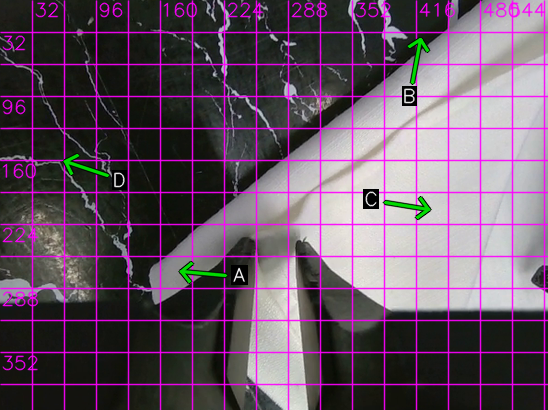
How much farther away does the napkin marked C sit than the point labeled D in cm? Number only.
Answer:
5.6
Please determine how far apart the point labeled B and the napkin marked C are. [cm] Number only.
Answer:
8.4
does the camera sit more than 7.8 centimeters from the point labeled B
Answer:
Yes
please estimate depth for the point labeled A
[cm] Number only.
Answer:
15.0
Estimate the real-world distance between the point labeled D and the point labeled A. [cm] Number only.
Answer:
6.1
